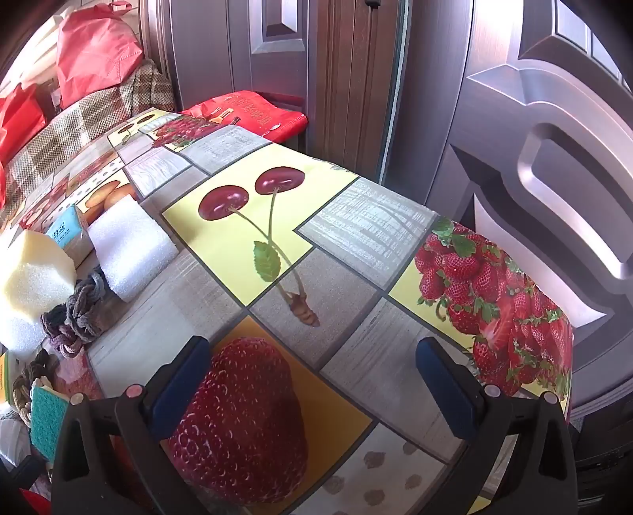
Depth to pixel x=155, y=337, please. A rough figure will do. 11 cm.
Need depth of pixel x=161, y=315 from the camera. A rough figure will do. 12 cm.
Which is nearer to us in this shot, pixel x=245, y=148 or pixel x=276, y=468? Pixel x=276, y=468.
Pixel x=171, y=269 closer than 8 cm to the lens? No.
